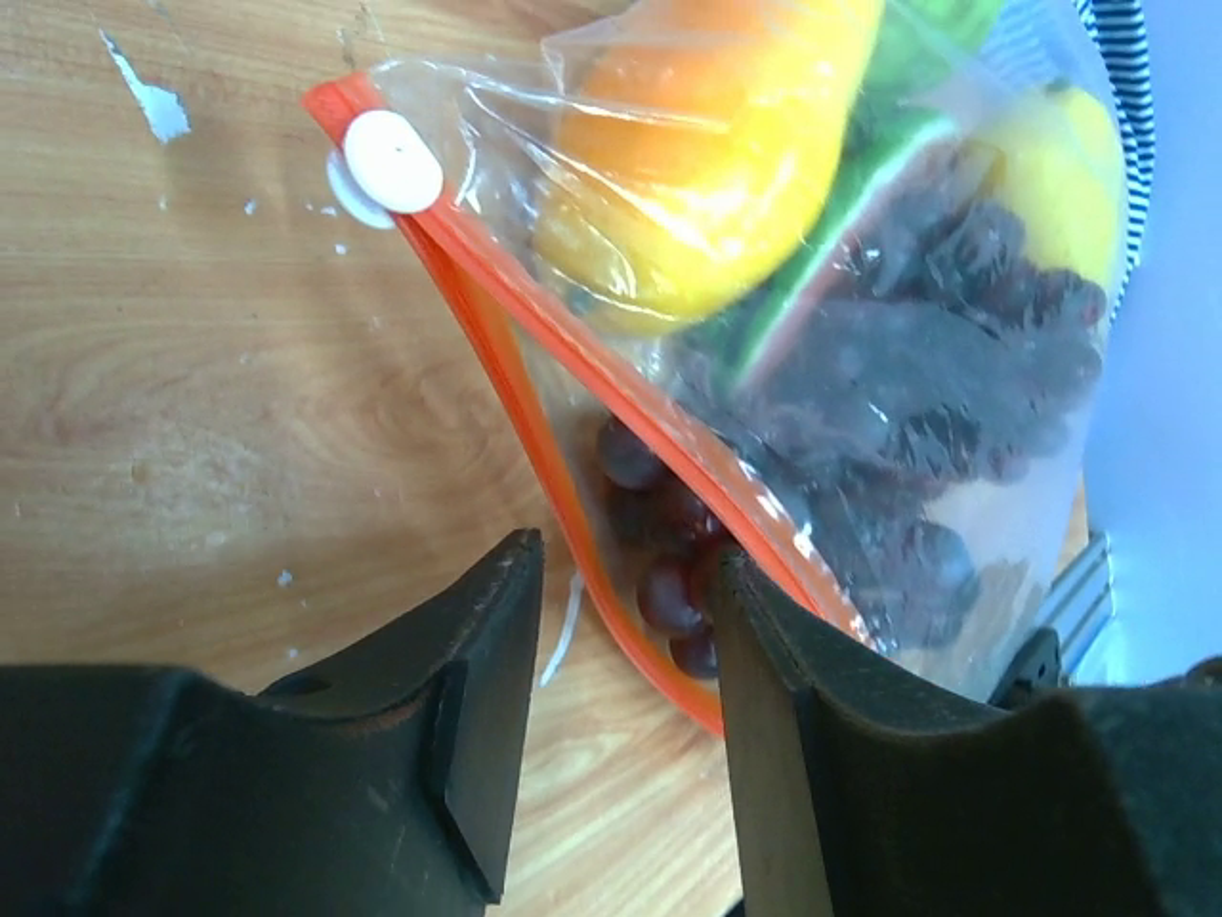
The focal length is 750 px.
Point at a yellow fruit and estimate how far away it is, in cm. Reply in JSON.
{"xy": [690, 172], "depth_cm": 15.6}
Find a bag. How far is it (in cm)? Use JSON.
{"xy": [774, 262], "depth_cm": 17.2}
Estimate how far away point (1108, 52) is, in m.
0.532
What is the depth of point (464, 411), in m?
0.171
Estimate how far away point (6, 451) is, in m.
0.111
